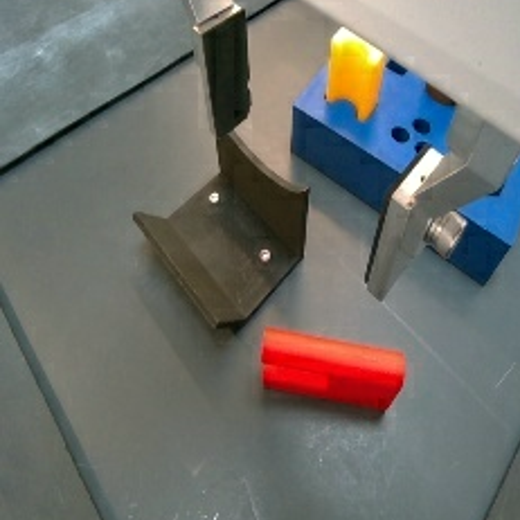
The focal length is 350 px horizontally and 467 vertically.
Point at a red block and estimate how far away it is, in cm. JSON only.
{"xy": [298, 363], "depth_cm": 24.8}
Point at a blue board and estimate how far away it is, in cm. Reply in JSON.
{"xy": [370, 156], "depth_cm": 33.9}
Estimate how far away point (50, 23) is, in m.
0.402
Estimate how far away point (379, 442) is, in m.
0.270
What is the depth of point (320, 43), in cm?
50.6
